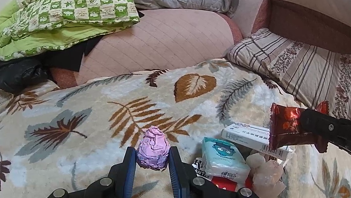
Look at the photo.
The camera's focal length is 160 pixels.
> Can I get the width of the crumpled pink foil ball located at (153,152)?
Roughly 0.9 inches.
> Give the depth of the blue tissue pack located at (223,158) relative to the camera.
I'd estimate 6.3 inches.
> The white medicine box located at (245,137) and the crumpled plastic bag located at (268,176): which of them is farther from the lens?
The white medicine box is the farther one.
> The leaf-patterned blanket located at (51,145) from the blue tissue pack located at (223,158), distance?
I'd say 10.3 inches.
